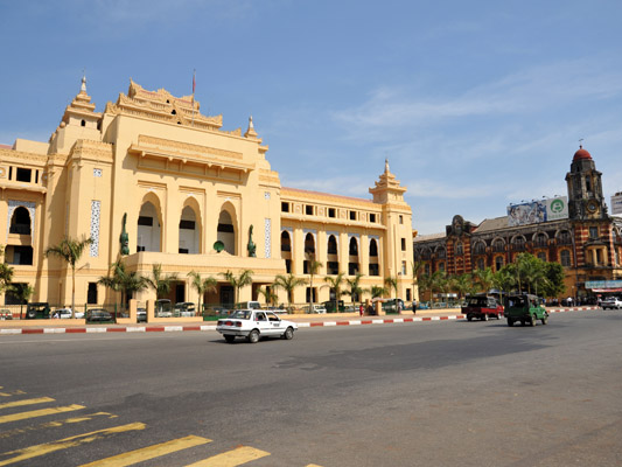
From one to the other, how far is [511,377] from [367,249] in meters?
50.5

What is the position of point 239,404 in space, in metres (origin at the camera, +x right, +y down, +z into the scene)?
(-1.02, 2.45, 7.11)

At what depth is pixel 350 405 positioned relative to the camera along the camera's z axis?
699 cm

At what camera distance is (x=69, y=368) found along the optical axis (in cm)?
1082

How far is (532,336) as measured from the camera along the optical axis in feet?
58.8

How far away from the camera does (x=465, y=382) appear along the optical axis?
28.6 feet

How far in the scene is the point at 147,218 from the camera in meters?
46.3

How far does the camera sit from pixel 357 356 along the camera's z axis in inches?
505

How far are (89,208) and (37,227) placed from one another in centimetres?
542

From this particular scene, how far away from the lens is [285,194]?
178 feet

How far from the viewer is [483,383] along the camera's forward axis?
28.1ft

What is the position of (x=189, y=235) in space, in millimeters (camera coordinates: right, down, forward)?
(-11551, 168, 47430)

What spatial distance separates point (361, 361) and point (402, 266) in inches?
1924

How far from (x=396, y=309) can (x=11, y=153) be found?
35368 millimetres

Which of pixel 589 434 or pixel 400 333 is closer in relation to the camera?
pixel 589 434

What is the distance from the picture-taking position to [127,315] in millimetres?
31094

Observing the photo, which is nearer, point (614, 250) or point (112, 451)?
point (112, 451)

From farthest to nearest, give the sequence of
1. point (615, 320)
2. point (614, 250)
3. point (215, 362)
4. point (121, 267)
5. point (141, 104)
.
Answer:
point (614, 250) → point (141, 104) → point (121, 267) → point (615, 320) → point (215, 362)

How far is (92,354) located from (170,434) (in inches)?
367

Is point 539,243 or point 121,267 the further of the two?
point 539,243

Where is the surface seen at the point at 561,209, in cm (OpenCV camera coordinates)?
(3534, -337, 6891)

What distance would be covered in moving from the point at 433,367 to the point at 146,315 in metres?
24.4

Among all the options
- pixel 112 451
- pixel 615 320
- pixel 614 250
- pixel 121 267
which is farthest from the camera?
pixel 614 250
